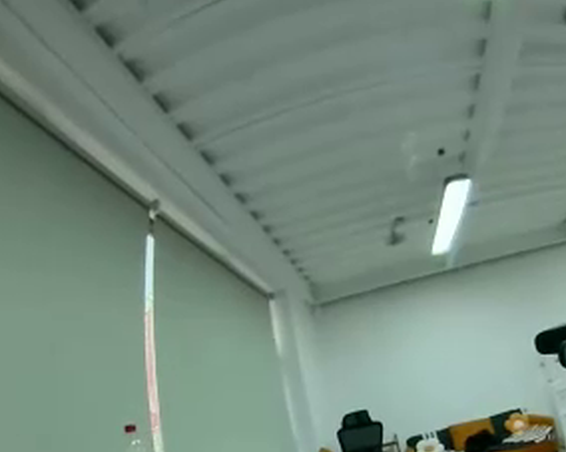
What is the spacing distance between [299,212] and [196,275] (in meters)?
1.121

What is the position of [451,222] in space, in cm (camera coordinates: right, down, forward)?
(146.0, -11.1, 247.5)

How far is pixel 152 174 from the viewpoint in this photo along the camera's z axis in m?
1.826

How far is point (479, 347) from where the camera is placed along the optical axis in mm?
3080

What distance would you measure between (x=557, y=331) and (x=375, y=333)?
3.830 m

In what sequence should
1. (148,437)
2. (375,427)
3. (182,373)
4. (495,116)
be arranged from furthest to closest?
1. (375,427)
2. (495,116)
3. (182,373)
4. (148,437)

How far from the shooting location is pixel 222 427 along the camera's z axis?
1.654m

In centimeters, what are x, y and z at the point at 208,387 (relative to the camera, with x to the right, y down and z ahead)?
(-51.7, 98.2, 173.9)

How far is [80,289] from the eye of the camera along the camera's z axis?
1.241 metres

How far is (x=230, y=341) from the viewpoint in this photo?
7.306 feet

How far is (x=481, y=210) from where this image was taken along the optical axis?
3.042m

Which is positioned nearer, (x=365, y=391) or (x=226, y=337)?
(x=226, y=337)

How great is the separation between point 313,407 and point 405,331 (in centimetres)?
163.0

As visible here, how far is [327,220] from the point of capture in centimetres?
299.3

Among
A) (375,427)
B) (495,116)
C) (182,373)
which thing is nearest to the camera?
(182,373)

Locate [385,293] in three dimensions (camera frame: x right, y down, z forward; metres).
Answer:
(1.399, 0.882, 3.918)

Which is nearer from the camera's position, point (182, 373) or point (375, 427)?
point (182, 373)

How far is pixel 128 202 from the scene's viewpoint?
1784 millimetres

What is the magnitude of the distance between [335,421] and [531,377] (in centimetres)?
266.9

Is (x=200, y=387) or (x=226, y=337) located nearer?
(x=200, y=387)

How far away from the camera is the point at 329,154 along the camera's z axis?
91.57 inches

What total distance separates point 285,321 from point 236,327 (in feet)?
2.949

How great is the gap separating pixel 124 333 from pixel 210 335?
2.477 ft
